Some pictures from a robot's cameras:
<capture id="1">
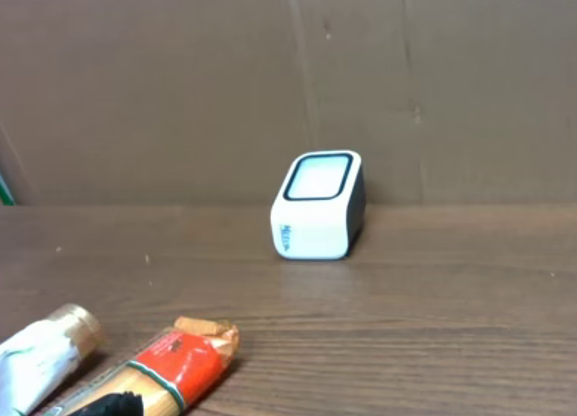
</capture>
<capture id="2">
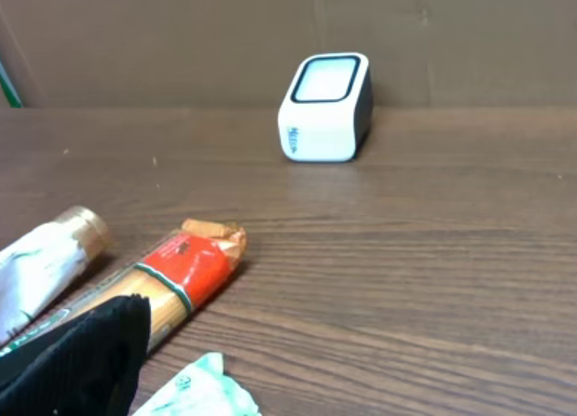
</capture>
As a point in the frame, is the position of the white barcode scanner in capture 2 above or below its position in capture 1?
above
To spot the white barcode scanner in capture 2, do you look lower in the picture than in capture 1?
no
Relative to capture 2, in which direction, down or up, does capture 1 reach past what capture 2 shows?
up
